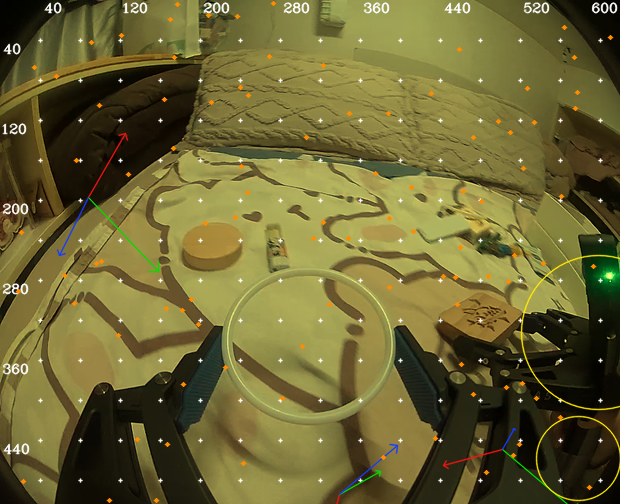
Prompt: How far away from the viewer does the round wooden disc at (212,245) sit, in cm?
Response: Around 23.3 centimeters.

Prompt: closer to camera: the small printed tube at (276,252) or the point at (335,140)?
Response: The small printed tube at (276,252), it seems.

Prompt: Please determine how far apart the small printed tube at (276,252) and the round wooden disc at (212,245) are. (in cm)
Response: They're about 6.9 centimeters apart.

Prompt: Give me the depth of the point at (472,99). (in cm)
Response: The point at (472,99) sits about 53.6 centimeters away.

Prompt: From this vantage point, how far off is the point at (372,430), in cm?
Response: That's 12.6 centimeters.

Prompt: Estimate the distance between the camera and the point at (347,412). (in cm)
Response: Somewhere near 8.8 centimeters.

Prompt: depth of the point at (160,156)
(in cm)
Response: I'd say 47.5 centimeters.

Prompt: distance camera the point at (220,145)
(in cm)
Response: Roughly 53.1 centimeters.

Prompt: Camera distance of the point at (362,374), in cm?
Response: Somewhere near 15.8 centimeters.

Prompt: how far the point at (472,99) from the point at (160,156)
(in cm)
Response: About 101.6 centimeters, straight-line.

